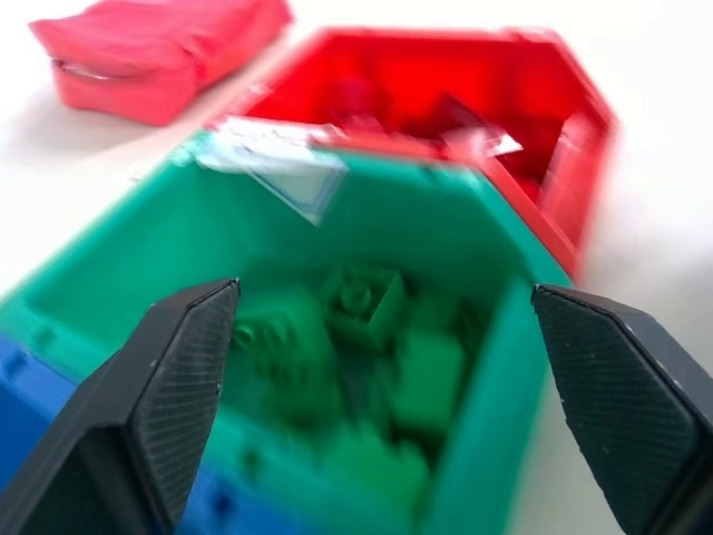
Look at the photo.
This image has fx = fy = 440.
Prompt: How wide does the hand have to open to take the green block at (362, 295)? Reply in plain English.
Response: Close to 1.4 inches.

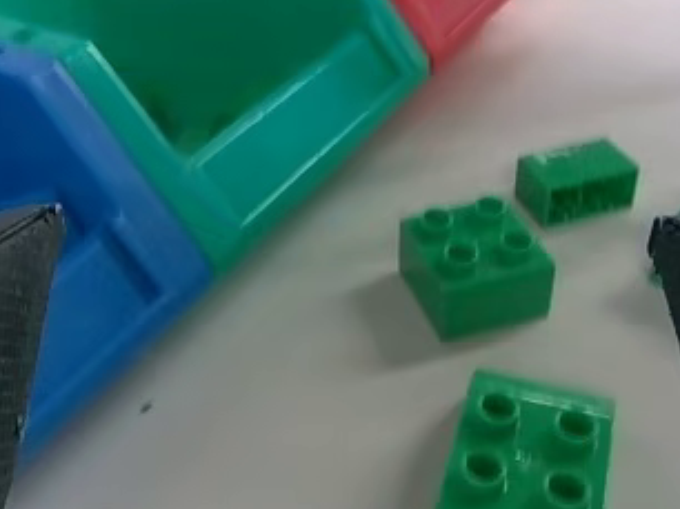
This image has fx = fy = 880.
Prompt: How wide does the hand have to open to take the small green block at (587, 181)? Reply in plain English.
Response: Close to 0.8 inches.

